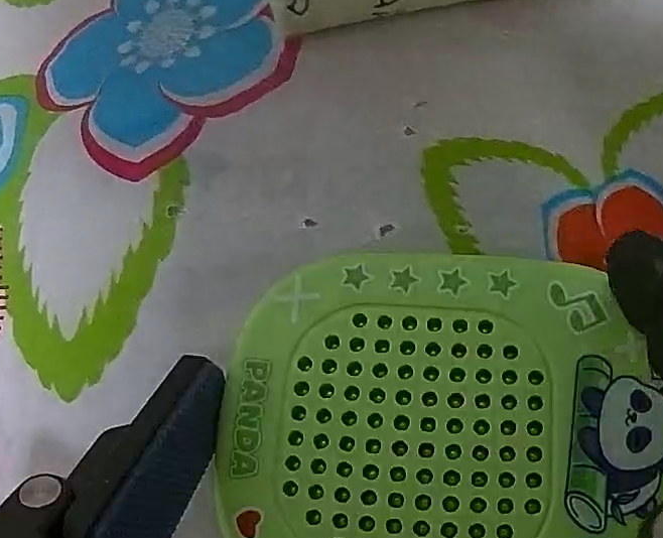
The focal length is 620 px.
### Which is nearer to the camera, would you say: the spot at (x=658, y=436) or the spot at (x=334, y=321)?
That's the spot at (x=658, y=436).

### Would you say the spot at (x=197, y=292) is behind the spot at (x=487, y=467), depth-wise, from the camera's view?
Yep

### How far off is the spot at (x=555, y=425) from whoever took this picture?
I'd say 10.3 centimetres.

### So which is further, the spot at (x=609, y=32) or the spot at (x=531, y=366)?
the spot at (x=609, y=32)

